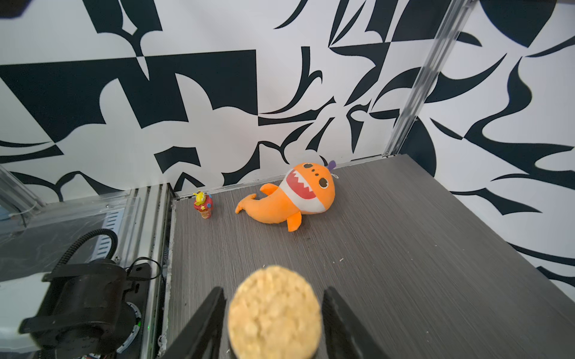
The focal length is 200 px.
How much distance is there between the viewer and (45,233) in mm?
432

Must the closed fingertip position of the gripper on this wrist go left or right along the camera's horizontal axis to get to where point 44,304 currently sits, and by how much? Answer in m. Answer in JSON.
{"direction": "left", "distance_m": 0.249}

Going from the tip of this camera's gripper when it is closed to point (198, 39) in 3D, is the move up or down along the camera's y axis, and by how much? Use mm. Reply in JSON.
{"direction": "up", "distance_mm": 293}

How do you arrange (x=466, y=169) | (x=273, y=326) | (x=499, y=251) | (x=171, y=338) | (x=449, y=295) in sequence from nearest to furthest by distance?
1. (x=273, y=326)
2. (x=171, y=338)
3. (x=449, y=295)
4. (x=499, y=251)
5. (x=466, y=169)

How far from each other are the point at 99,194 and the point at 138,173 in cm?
11.4

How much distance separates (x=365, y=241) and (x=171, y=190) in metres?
0.508

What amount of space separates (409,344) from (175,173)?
58.5cm

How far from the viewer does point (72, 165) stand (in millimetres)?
446

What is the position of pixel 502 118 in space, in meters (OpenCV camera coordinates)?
(0.482, -0.125, 0.428)

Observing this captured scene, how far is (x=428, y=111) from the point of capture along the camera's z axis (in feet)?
1.886

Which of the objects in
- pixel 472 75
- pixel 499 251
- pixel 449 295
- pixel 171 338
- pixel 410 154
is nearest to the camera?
pixel 171 338

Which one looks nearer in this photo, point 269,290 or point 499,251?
point 269,290

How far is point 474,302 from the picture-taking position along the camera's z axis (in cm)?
36.0

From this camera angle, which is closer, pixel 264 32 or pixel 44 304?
pixel 44 304

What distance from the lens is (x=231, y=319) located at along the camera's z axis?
7.6 cm

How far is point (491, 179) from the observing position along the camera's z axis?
463mm

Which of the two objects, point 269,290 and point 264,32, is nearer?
point 269,290

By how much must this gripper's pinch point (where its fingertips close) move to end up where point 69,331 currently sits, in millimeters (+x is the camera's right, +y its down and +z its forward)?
(-224, 101, 121)

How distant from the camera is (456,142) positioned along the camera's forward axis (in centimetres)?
51.8

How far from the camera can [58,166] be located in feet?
1.439

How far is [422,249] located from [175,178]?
0.613 meters

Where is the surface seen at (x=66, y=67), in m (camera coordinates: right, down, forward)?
(-0.355, -0.179, 0.340)

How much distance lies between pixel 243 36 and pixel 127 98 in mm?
254

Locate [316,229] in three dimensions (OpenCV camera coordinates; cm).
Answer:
(8.9, 10.3, 45.5)

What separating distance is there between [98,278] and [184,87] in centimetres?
33.6

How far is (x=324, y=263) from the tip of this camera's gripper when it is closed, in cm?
33.8

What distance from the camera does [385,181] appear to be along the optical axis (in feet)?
1.854
